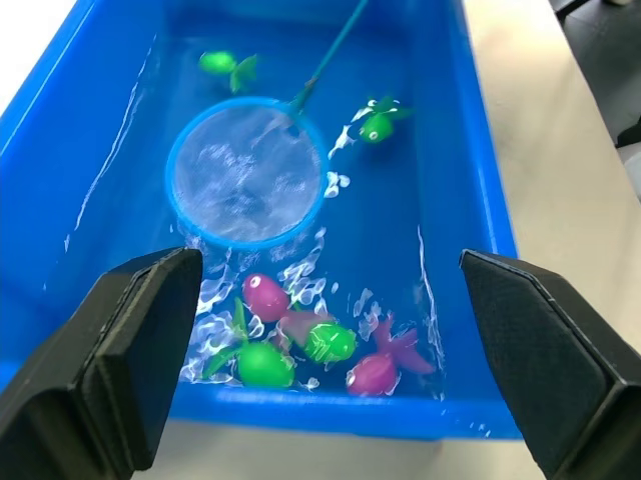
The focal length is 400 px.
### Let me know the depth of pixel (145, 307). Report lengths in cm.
about 7 cm

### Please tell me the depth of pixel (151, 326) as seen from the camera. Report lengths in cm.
about 7 cm

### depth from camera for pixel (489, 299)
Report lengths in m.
about 0.09 m

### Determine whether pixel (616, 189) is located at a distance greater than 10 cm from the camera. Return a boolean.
true

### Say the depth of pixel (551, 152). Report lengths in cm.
about 26 cm

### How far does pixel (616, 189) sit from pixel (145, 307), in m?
about 0.29 m

